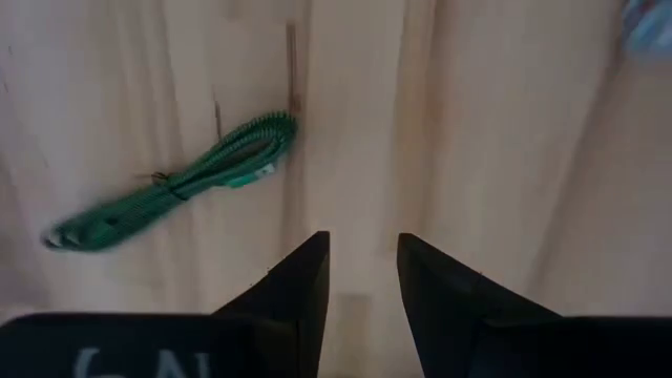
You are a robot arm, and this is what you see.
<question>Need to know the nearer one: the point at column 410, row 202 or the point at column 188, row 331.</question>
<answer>The point at column 188, row 331.</answer>
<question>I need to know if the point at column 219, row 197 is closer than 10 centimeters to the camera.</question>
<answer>No.</answer>
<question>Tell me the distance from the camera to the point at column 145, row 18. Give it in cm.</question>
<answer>16.1 centimeters.</answer>
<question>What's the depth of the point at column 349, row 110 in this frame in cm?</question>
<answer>17.0 centimeters.</answer>
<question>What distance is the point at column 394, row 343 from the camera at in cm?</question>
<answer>23.0 centimeters.</answer>
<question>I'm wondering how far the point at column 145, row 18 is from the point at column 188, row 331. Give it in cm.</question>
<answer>17.7 centimeters.</answer>
